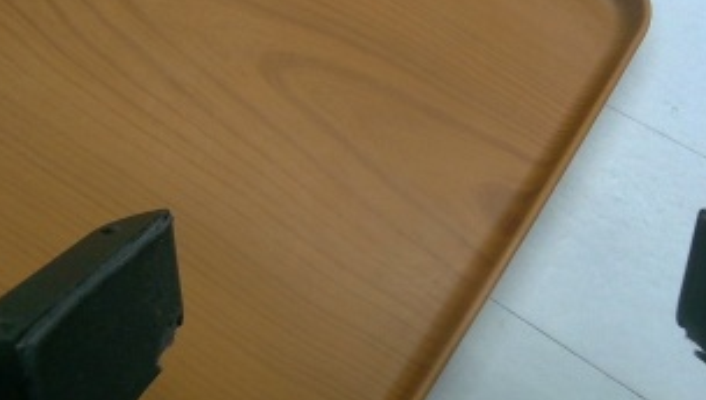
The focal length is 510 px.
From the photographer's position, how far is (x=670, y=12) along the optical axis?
0.213 meters

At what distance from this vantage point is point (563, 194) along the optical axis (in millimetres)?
182

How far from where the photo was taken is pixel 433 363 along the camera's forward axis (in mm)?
152

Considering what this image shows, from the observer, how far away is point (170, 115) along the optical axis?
19.7cm

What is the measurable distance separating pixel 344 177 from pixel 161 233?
10.6cm

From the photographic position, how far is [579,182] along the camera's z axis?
184 mm

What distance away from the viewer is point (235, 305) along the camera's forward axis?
0.555 ft

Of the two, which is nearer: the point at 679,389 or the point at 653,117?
the point at 679,389

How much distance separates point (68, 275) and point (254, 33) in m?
0.162

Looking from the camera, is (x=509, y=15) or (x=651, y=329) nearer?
(x=651, y=329)

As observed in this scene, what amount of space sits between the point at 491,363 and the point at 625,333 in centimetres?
4.7

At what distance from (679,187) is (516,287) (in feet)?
0.249

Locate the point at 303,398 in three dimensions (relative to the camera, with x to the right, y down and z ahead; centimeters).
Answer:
(-1.5, 6.2, 15.8)

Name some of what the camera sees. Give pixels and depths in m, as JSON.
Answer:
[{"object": "wooden tray", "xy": [235, 91], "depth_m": 0.200}]

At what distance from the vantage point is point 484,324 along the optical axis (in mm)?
166

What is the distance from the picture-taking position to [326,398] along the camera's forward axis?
0.158 metres

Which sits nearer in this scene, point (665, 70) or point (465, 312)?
point (465, 312)

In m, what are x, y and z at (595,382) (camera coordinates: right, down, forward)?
(0.078, 0.059, 0.158)
